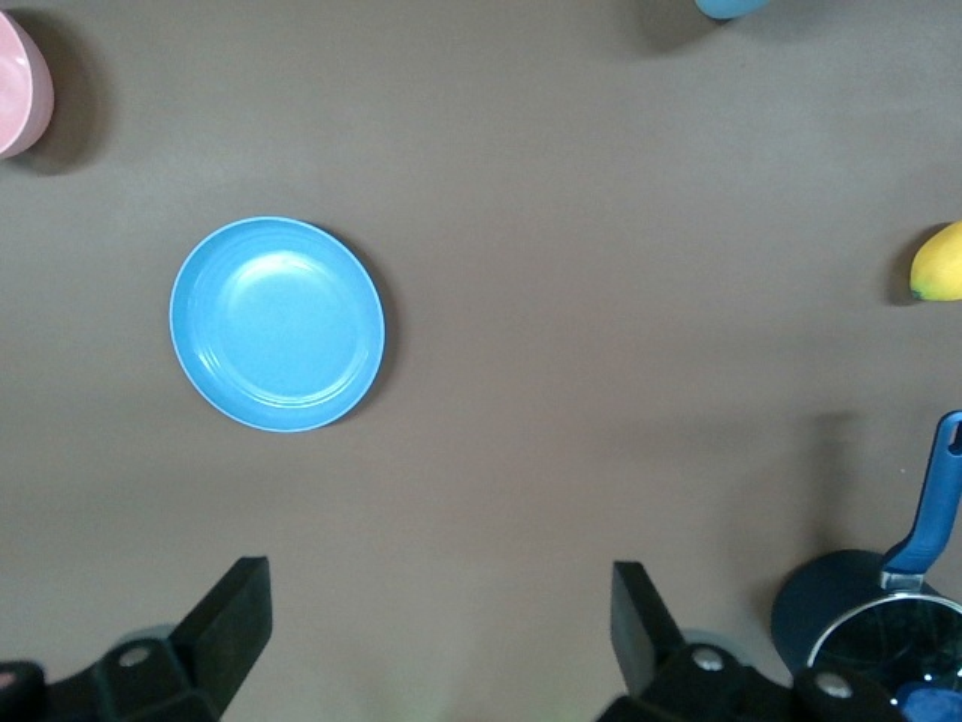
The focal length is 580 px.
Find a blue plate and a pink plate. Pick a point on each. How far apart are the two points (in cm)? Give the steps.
Blue plate: pixel (275, 307), depth ~ 54.5 cm
Pink plate: pixel (35, 81), depth ~ 46.5 cm
Difference in the image plane ~ 24.0 cm
Depth difference = 54.5 - 46.5 = 8.0 cm
Distance = sqrt(difference in the image plane**2 + depth difference**2) = sqrt(24.0**2 + 8.0**2) = 25.3 cm
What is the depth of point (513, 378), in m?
0.558
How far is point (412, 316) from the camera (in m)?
0.548
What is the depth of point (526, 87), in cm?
50.0
